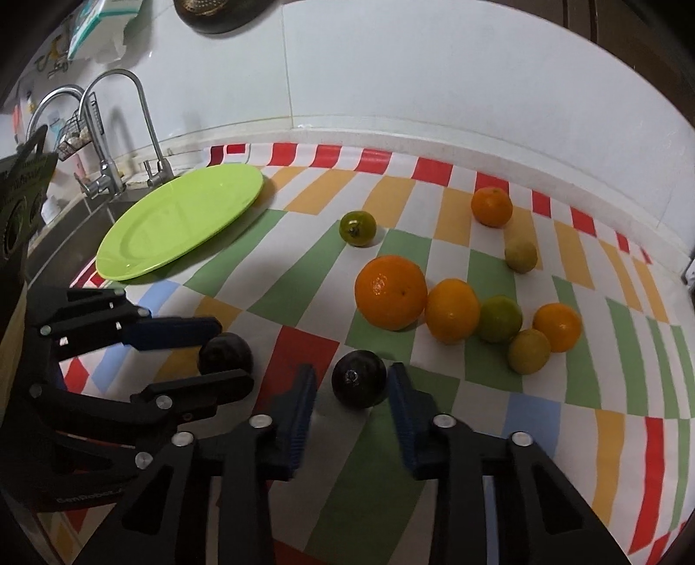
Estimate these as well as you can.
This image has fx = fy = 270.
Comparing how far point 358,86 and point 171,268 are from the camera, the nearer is point 171,268.
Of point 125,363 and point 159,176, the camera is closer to point 125,363.
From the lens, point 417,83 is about 23.4 cm away.
